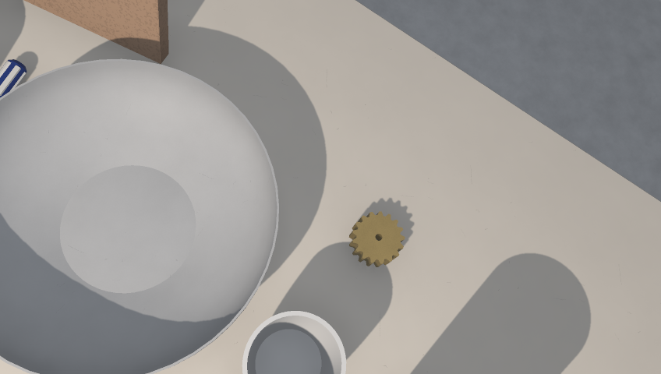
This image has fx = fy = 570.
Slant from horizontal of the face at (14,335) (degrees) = 51
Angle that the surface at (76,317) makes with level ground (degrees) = 28
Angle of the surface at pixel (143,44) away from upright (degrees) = 13
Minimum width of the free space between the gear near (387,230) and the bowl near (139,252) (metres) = 0.07
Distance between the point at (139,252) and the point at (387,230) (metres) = 0.21
